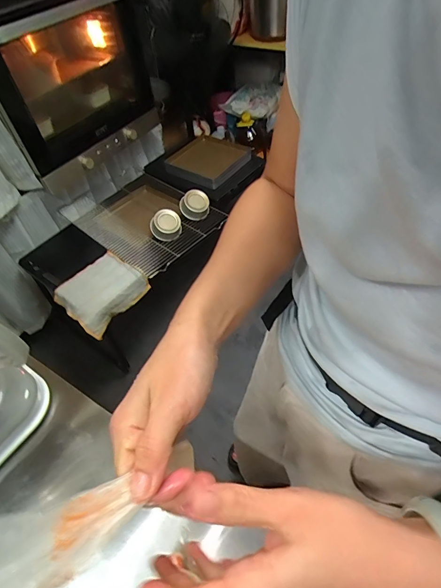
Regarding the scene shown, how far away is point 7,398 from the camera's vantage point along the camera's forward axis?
507 millimetres

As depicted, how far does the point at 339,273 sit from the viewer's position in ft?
0.793

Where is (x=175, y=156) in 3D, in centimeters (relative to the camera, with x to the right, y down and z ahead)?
(-21.5, -65.6, 168.4)

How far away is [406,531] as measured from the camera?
178 mm

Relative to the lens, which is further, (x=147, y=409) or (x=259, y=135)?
(x=259, y=135)

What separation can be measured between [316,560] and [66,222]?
64.30 inches

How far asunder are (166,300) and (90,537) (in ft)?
4.592

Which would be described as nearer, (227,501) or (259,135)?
(227,501)

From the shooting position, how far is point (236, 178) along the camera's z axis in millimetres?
1606

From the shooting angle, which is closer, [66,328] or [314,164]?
[314,164]

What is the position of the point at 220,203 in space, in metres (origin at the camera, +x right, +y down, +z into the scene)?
(-0.002, -0.387, 1.506)

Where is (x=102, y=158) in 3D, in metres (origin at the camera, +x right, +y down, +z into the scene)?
(-0.511, -0.588, 1.530)

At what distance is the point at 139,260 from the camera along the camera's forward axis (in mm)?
1276

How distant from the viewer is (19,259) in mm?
1476

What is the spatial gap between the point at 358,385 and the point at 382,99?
214 mm

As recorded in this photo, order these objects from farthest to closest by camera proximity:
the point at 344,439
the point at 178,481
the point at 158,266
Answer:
the point at 158,266
the point at 344,439
the point at 178,481

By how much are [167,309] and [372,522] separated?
1451mm

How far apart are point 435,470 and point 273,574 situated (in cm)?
21.8

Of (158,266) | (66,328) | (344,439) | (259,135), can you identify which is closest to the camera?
(344,439)

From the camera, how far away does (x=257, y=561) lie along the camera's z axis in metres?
0.183

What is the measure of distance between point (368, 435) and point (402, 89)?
27.8 cm

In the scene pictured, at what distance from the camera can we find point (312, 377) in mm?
358

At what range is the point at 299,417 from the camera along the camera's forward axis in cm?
38.4
